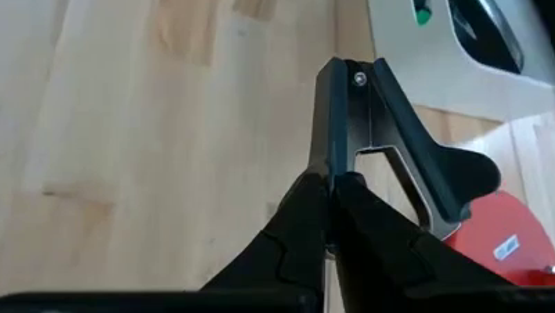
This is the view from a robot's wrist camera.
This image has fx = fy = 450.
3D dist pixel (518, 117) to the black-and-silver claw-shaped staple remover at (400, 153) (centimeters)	34.4
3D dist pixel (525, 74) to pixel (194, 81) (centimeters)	33.2
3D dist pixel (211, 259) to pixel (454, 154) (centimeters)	16.5
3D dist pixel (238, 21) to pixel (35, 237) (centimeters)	18.0
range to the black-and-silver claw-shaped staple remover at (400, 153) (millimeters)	125
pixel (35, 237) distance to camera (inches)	8.5
